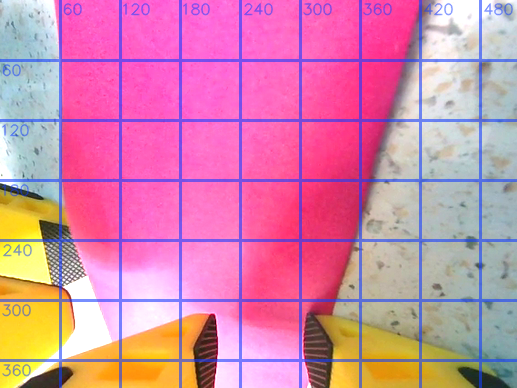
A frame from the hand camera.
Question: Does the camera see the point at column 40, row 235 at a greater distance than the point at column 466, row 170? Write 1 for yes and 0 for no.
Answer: 1

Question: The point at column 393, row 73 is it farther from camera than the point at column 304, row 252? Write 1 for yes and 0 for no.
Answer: 0

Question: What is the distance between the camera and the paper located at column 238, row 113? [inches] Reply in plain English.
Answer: The paper located at column 238, row 113 has a depth from the camera of 3.2 in.

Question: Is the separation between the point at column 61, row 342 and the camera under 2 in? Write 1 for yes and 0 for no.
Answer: 0

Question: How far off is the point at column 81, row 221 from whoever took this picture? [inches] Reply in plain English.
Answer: The distance from the camera to the point at column 81, row 221 is 5.0 in.

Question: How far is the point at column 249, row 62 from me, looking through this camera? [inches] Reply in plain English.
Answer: The distance from the camera to the point at column 249, row 62 is 3.0 in.

